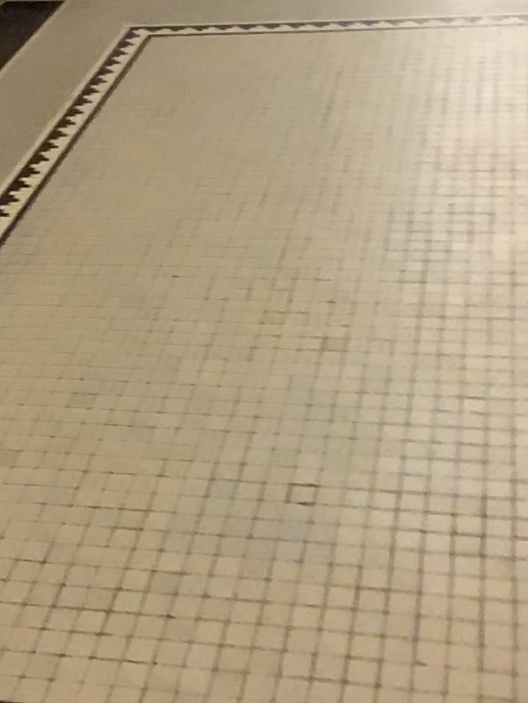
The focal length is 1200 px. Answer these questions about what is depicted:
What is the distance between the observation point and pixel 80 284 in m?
2.58

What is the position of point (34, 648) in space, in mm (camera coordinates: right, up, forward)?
(-327, -423, 1716)

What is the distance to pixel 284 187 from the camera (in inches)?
115

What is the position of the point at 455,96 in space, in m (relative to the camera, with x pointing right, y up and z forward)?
(0.53, 0.70, 3.32)

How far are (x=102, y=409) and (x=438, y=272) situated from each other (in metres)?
0.78

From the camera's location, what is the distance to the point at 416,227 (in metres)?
2.69

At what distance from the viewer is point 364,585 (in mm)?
1785

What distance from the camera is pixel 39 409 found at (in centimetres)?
220

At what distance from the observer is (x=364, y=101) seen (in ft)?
10.9

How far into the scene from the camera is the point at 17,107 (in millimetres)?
3503

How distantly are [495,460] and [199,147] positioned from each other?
146 cm

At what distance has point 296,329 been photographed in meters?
2.37

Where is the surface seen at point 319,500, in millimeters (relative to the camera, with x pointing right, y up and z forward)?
(88, -239, 1948)

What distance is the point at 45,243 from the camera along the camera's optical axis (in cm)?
275
